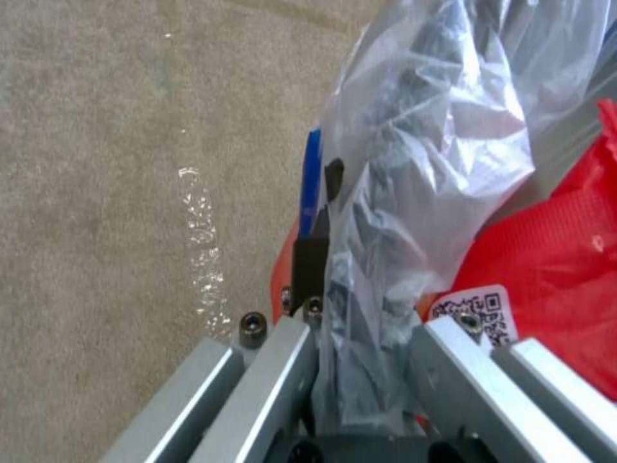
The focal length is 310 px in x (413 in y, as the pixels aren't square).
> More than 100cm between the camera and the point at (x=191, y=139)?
no
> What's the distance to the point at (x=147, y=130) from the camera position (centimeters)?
~47cm
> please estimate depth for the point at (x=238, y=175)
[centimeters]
~51cm
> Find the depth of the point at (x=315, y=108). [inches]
~25in
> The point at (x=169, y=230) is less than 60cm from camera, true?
yes
